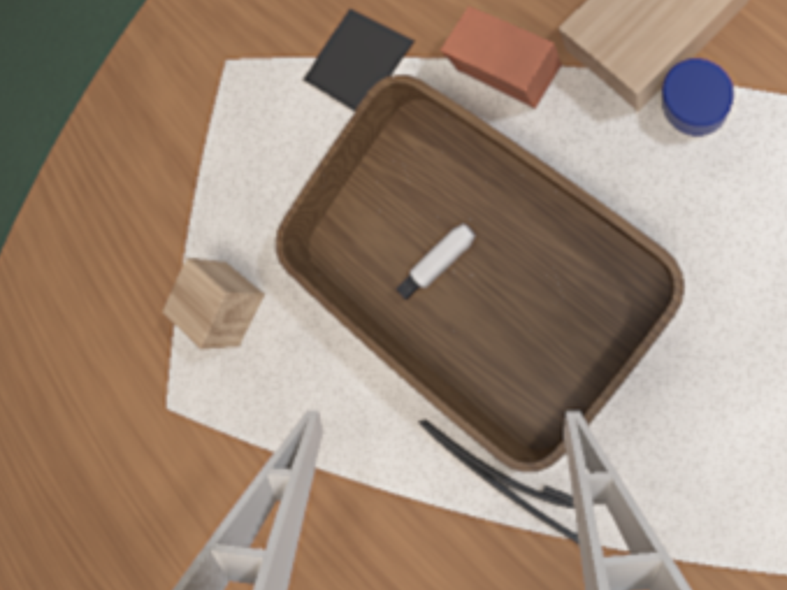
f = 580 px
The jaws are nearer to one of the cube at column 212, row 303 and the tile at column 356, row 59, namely the cube.
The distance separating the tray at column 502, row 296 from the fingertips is 14.8 cm.
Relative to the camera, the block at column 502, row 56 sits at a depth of 28.6 cm.
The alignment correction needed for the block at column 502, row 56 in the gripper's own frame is 2.4 cm to the right and 7.3 cm up.
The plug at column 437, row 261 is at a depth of 30.5 cm.
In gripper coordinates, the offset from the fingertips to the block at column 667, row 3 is 10.7 cm to the right, 10.6 cm up and 17.7 cm forward.
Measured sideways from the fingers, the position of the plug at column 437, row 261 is 1.0 cm to the left.
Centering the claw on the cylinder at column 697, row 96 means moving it 12.0 cm to the right and 6.2 cm up.
